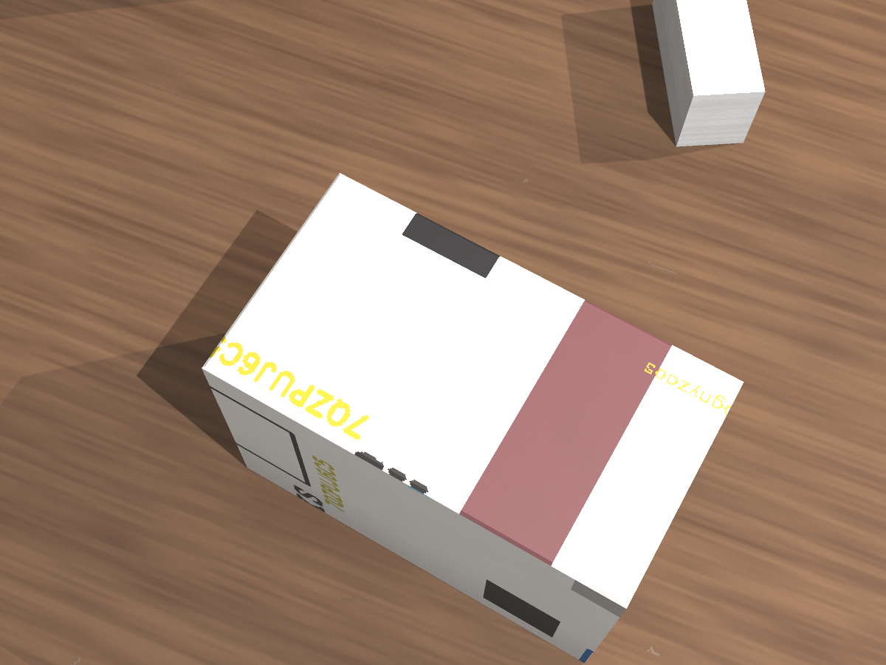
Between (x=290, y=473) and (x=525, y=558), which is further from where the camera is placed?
(x=290, y=473)

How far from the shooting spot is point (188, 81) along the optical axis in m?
0.43

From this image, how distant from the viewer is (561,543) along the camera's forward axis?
0.28 metres

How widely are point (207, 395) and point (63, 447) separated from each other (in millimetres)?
46

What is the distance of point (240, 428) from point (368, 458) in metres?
0.06

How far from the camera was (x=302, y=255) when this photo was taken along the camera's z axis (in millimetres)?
313

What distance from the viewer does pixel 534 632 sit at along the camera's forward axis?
35.6 centimetres

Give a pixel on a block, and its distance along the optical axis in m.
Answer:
(709,69), 0.399 m

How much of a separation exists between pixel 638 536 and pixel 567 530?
0.02 meters

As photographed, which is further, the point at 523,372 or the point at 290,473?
the point at 290,473

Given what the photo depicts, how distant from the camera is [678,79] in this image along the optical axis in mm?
413

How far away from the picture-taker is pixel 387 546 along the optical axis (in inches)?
14.31

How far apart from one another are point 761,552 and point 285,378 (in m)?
0.16

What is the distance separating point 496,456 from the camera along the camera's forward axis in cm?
29.3

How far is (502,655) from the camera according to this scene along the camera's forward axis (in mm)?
356

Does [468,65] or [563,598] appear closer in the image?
[563,598]

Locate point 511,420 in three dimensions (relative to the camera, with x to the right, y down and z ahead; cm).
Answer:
(1.6, 2.1, 29.6)

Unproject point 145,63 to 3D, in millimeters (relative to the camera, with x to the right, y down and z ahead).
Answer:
(-104, -94, 435)
